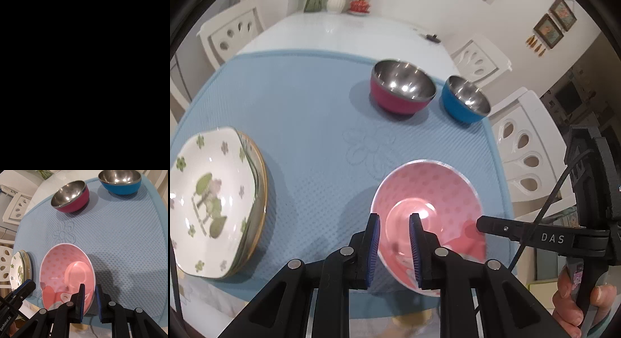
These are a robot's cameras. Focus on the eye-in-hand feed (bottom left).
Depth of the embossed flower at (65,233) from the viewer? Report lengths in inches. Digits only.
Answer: 10.0
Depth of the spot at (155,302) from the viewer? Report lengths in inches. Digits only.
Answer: 4.6
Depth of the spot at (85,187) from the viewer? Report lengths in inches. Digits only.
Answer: 7.4
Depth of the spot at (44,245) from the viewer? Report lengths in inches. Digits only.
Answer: 11.3
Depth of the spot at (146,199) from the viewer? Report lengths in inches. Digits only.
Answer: 6.5
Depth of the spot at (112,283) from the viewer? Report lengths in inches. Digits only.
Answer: 6.6
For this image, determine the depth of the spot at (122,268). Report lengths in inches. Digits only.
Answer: 6.6
